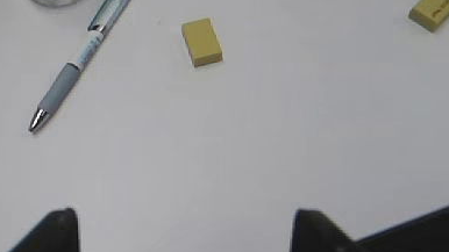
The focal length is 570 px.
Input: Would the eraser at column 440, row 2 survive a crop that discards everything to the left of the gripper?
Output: yes
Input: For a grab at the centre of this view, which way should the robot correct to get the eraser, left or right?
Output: right
